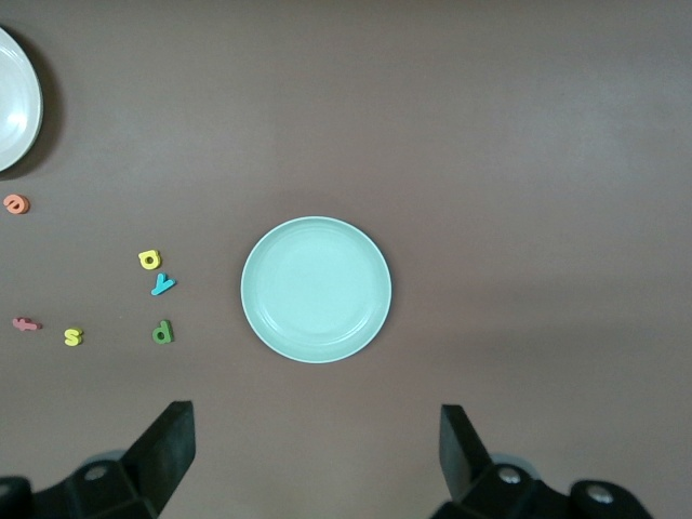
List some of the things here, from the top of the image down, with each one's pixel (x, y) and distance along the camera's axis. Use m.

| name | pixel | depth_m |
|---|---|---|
| orange letter | [17, 204] | 0.553 |
| yellow letter | [149, 260] | 0.571 |
| turquoise plate | [315, 289] | 0.572 |
| yellow letter | [74, 335] | 0.578 |

